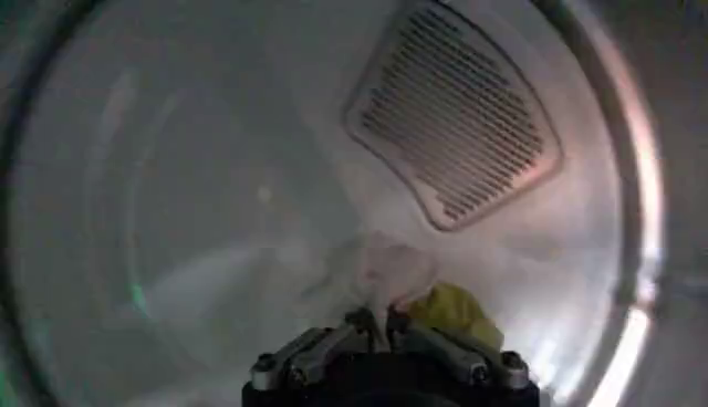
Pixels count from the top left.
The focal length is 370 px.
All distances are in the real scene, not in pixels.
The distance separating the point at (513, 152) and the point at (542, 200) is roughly 0.040 metres.
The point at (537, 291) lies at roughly 0.263 metres from the camera.
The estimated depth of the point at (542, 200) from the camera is 0.254 metres.
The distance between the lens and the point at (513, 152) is 0.251 metres.
